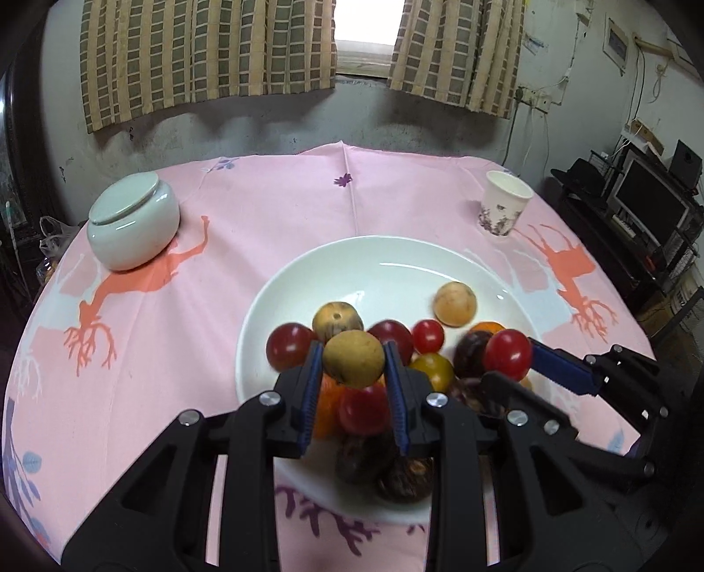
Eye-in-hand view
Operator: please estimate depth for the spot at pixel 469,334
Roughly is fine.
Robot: ~168 mm
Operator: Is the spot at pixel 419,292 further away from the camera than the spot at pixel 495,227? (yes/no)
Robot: no
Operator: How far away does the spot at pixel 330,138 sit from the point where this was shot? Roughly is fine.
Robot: ~836 mm
